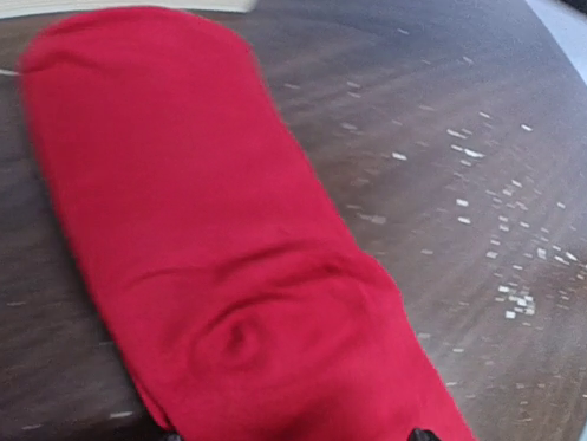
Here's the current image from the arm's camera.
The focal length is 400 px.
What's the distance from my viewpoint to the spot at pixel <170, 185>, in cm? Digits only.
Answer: 11.3
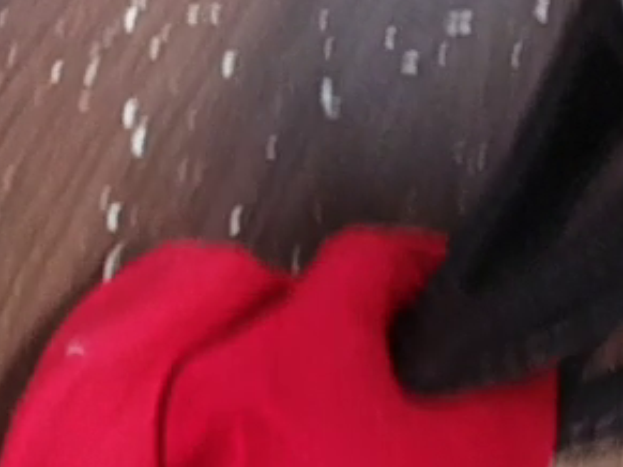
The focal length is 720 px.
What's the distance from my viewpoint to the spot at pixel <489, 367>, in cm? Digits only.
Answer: 8.7
